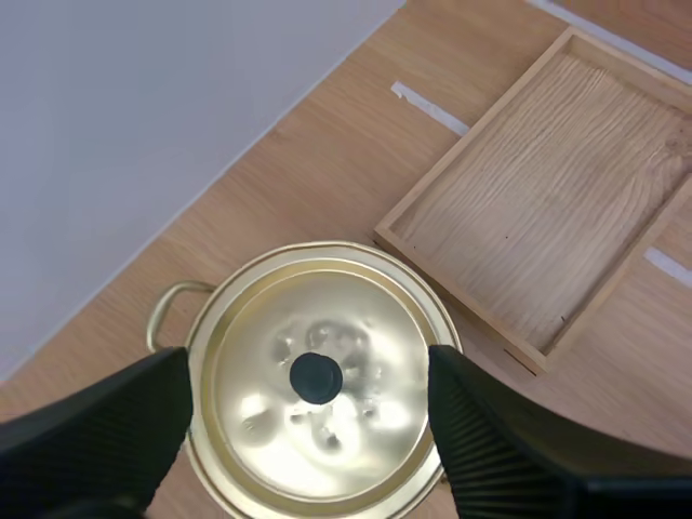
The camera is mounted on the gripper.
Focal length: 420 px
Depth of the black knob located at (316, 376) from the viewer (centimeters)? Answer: 22.0 centimeters
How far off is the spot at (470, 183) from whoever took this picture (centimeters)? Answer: 34.5 centimeters
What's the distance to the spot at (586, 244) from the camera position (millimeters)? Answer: 320 millimeters
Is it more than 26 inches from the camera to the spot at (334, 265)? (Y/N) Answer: N
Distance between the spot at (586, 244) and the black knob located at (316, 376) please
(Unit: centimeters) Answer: 23.4 centimeters
